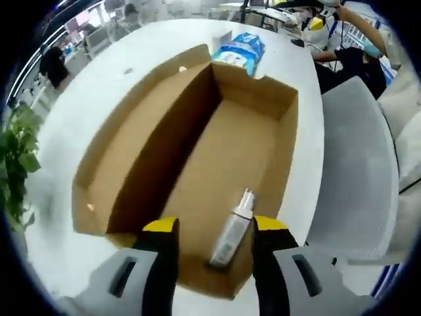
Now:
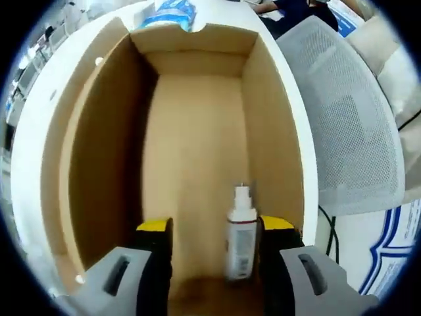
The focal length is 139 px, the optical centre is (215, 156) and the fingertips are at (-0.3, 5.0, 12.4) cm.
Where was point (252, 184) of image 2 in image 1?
[257, 196]
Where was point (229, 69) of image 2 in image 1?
[272, 112]
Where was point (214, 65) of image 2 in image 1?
[262, 106]
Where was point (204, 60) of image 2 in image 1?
[257, 100]
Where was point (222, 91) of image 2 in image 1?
[262, 128]
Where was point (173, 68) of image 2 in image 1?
[234, 98]
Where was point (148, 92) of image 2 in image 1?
[211, 109]
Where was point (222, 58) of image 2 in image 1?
[269, 103]
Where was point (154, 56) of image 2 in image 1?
[223, 85]
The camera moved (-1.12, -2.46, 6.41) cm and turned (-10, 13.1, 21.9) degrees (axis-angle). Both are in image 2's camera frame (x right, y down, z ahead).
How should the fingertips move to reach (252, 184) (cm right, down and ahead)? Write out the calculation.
Match in image 1: (257, 196)
Lens distortion: small
Corrected for the turn = (257, 196) rotated by (10, -13.1, -21.9) degrees = (231, 159)
Disparity in y = 159 - 184 = -25 px
Pixels from centre = 159 - 156 = 3 px
Depth = (focal length × move down - pixels from centre × move ahead) / disparity = (139 × (-2.46) - 3 × 6.41) / (-25) = (-341.94 - 19.23) / (-25) = -361.17 / (-25) = 14.4 cm
Right of the camera = (x - centre x) × depth / focal length = (252 - 215) × 14.4 / 139 = 3.8 cm
Down from the camera = (y - centre y) × depth / focal length = (184 - 156) × 14.4 / 139 = 2.9 cm
From the fingertips = (right, down, depth) - fingertips = (3.8, 2.9, 14.4) - (-0.3, 5.0, 12.4) = (4.1, -2.1, 2.0) cm
Between the fingers? no
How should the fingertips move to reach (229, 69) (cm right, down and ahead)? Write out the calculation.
Match in image 1: (272, 112)
Lens distortion: too large to triangulate
Estimated depth ≈ 17.1 cm
Right of the camera ≈ 2.0 cm
Down from the camera ≈ -12.5 cm
From the fingertips = (right, down, depth) - fingertips = (2.0, -12.5, 17.1) - (-0.3, 5.0, 12.4) = (2.3, -17.5, 4.7) cm
Between the fingers? no
